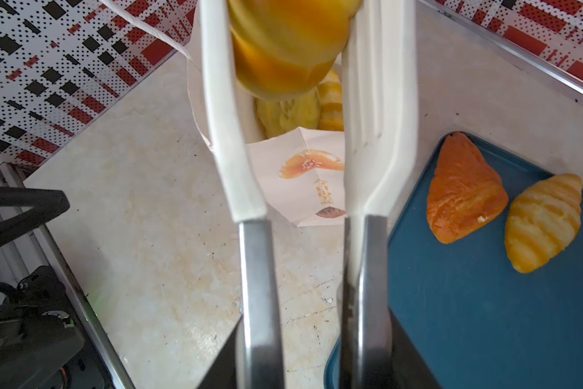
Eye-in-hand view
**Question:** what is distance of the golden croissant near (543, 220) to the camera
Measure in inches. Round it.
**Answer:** Close to 13 inches.

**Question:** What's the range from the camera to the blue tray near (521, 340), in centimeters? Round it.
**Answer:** Looks like 32 centimeters.

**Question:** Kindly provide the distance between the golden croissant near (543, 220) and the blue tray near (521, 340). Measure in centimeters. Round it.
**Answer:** Best guess: 13 centimeters.

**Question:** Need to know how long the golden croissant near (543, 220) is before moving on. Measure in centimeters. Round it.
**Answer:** My estimate is 10 centimeters.

